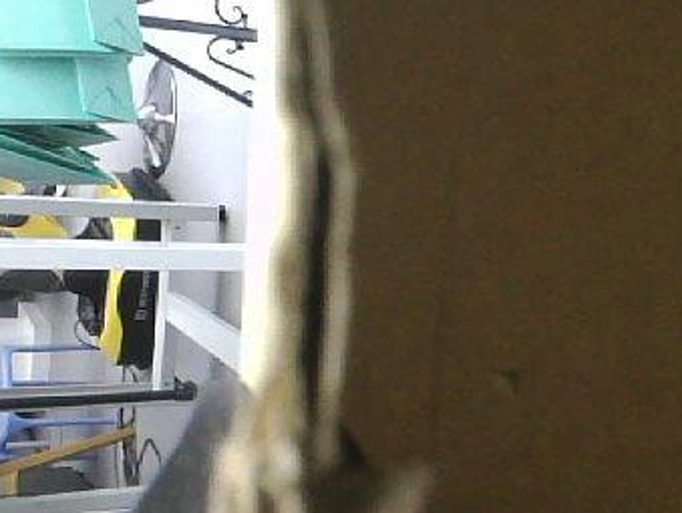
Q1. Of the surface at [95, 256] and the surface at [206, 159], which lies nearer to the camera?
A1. the surface at [95, 256]

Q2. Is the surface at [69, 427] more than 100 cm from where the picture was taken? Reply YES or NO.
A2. YES

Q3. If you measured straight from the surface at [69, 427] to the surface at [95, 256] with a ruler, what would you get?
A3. roughly 174 cm

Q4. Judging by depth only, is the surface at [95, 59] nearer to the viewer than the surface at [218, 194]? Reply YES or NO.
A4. YES

